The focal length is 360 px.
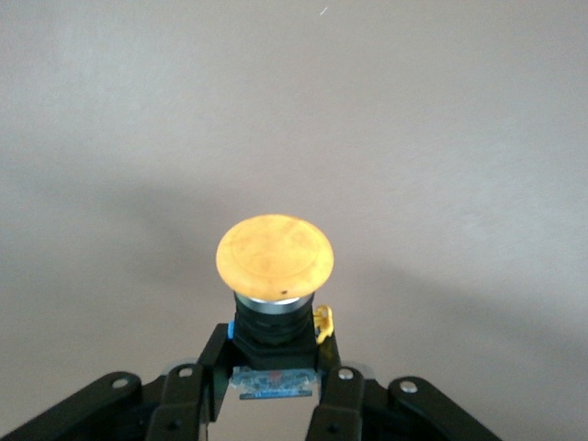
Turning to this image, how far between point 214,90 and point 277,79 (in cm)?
5.2

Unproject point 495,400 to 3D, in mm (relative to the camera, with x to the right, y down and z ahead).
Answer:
(173, 153, 306)

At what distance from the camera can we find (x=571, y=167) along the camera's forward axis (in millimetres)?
280

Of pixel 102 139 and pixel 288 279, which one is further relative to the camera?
pixel 102 139

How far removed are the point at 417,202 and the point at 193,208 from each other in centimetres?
18.6

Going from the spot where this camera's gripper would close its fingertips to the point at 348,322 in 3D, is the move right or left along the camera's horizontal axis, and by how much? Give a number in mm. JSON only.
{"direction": "right", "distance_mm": 55}

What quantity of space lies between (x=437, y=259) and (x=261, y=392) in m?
0.201

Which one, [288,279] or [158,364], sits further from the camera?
[158,364]

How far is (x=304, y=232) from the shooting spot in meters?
0.121

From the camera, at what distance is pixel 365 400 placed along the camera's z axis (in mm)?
109

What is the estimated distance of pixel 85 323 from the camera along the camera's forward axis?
317mm

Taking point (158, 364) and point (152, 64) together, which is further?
point (158, 364)

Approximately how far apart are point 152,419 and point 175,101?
10.25 inches

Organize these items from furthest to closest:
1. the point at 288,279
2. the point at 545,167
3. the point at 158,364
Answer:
the point at 158,364
the point at 545,167
the point at 288,279

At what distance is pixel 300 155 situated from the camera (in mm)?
290

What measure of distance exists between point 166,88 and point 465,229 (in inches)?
10.64

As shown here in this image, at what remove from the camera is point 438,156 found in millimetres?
284

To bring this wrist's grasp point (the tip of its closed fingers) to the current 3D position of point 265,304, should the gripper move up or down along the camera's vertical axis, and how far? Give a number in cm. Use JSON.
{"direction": "up", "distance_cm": 3.7}

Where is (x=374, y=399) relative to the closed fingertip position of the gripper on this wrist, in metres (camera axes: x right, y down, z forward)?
(0.035, -0.007, -0.053)

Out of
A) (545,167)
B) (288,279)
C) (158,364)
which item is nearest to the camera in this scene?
(288,279)

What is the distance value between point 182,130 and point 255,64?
3.14 inches

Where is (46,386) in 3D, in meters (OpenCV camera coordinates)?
(-0.231, 0.150, 0.326)

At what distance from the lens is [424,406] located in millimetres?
100

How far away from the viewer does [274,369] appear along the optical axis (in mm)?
137

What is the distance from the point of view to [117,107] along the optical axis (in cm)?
29.4

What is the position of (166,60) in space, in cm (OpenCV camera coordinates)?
(-10.6, -13.3, 28.7)

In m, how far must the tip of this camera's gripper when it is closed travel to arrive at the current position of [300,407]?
0.182
